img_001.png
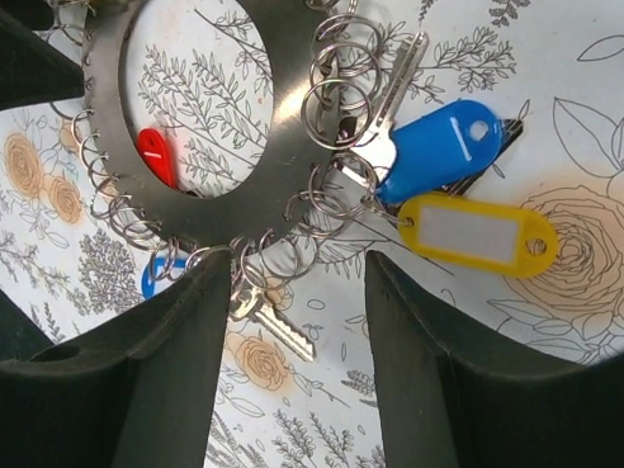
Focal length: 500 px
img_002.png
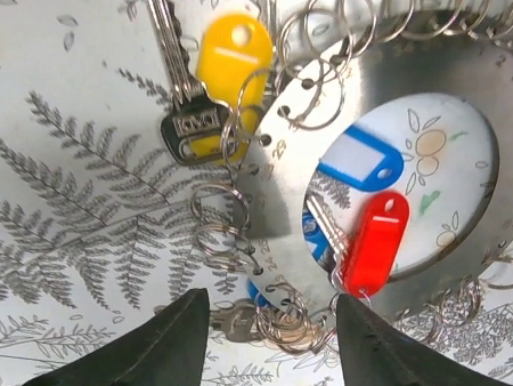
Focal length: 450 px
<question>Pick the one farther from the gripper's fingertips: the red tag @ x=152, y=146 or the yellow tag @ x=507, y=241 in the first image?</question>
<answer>the red tag</answer>
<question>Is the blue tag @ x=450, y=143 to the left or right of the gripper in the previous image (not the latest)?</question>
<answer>right</answer>
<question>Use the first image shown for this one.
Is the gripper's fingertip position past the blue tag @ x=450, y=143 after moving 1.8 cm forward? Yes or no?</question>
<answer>no</answer>
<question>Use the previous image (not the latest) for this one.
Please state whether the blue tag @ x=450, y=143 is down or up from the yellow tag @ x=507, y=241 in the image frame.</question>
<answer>up</answer>
